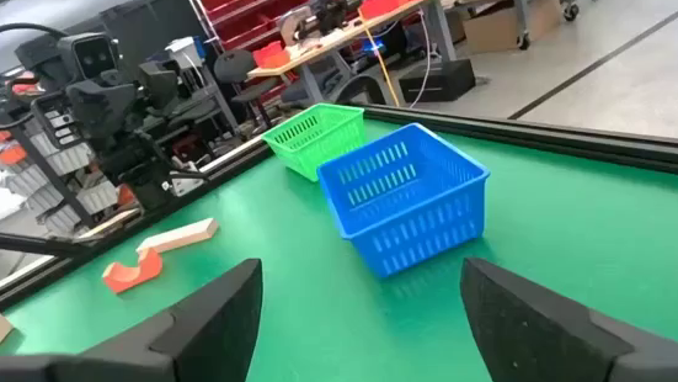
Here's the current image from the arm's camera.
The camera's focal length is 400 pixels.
How far does the camera sit from point (420, 101)? No need to be exact.
322 centimetres.
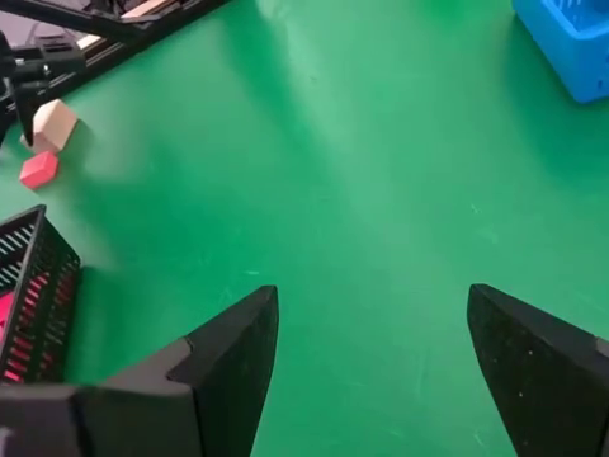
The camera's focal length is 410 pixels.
How far does the camera sit from point (447, 370)? No need to be exact.
19 centimetres.
